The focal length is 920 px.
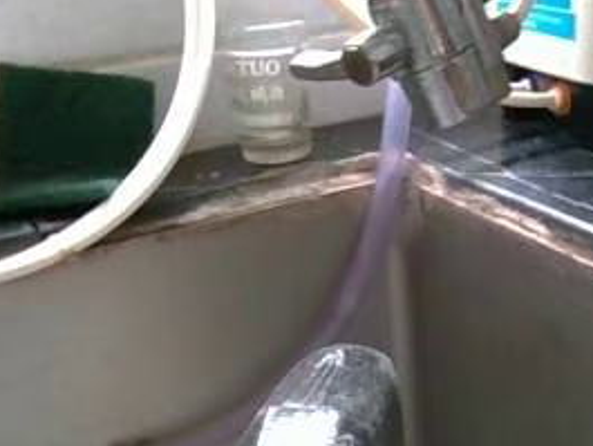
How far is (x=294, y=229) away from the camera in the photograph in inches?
16.04

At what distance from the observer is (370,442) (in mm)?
74

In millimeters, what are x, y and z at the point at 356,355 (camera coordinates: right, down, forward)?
(6, 14, 94)

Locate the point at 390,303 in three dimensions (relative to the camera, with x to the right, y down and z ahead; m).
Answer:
(0.045, 0.038, 0.429)

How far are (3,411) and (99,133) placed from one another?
0.396 ft

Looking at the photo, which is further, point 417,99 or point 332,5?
point 332,5

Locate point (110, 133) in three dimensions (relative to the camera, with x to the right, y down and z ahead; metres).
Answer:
(-0.077, -0.037, 0.407)

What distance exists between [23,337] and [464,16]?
21.4cm

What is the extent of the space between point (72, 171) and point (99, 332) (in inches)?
2.66

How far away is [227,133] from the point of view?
432mm

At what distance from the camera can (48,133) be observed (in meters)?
0.40

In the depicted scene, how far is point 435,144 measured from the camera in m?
0.41

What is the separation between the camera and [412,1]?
25.7cm

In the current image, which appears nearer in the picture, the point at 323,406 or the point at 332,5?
the point at 323,406

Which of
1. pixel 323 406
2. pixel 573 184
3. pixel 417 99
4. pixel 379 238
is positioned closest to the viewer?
pixel 323 406

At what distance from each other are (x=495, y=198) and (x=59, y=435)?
20.4 cm

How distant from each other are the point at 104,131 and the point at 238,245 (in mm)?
74

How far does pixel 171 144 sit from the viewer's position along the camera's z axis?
379mm

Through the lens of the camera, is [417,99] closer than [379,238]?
Yes

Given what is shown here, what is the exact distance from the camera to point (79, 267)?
14.68 inches

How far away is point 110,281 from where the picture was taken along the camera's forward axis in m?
0.38

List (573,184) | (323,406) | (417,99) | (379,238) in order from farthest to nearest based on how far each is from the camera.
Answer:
(379,238) → (573,184) → (417,99) → (323,406)

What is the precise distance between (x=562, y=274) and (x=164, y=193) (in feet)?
0.56
